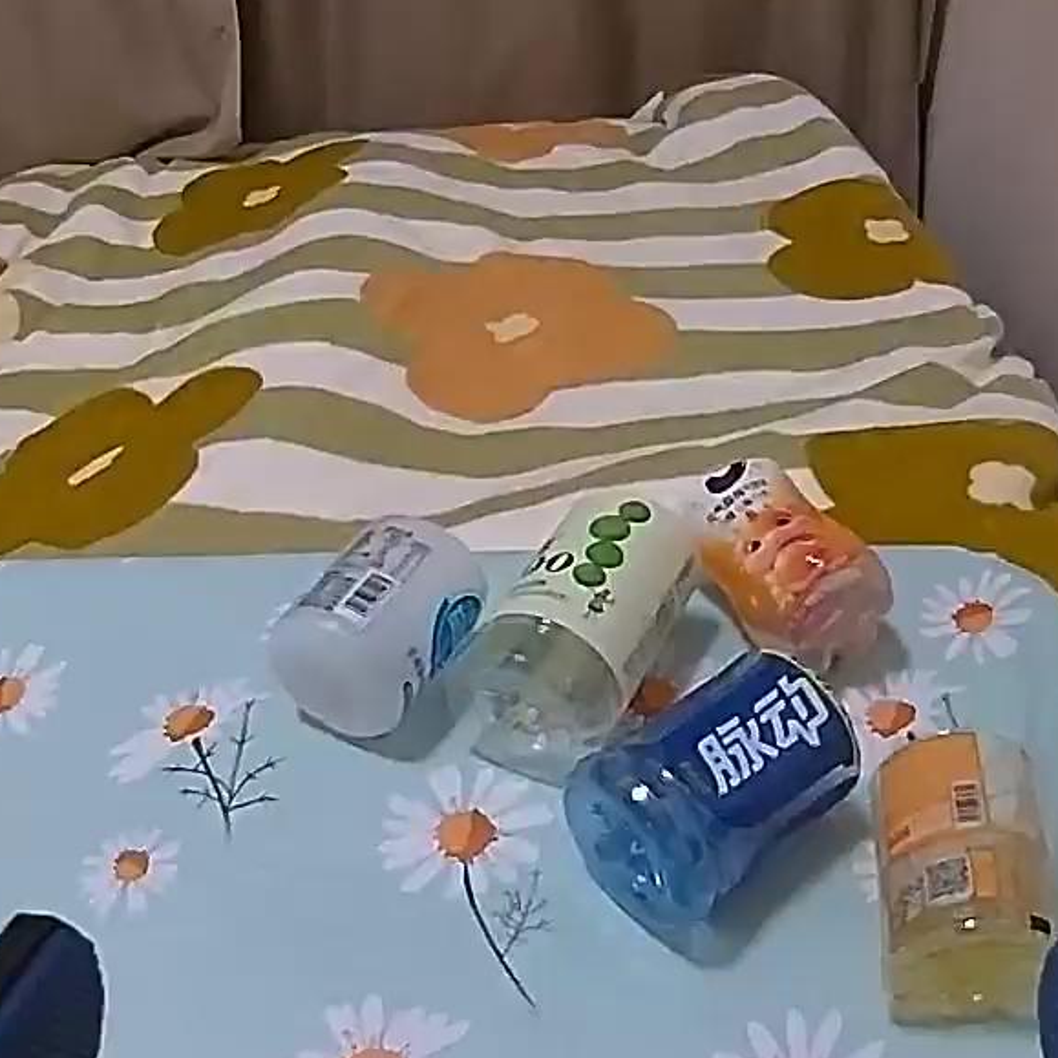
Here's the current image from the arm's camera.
Would it be wrong to deny that the white bottle at pixel (399, 600) is to the left of the blue bottle at pixel (673, 815), from the camera's perspective?
Answer:
yes
Taking horizontal pixel position as a number rising toward the right, does the yellow bottle at pixel (958, 799) score higher than the blue bottle at pixel (673, 815)?
Answer:
yes
To tow the yellow bottle at pixel (958, 799) toward the nearer side edge of the picture, do you pull it left?
Answer:
no
